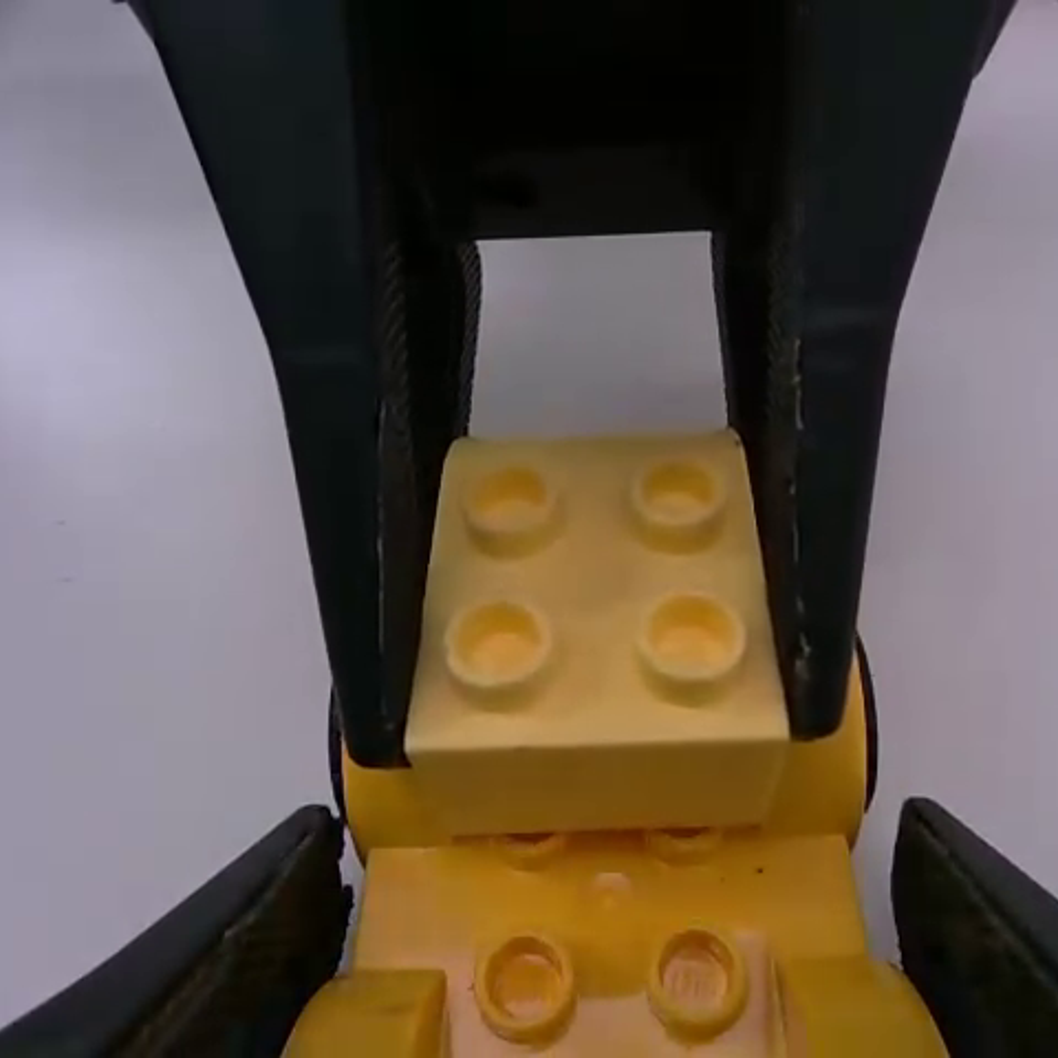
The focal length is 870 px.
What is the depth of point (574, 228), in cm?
12.6
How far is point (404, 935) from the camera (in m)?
0.085
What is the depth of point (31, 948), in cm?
10.5
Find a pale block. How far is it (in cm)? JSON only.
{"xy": [596, 596], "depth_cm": 8.3}
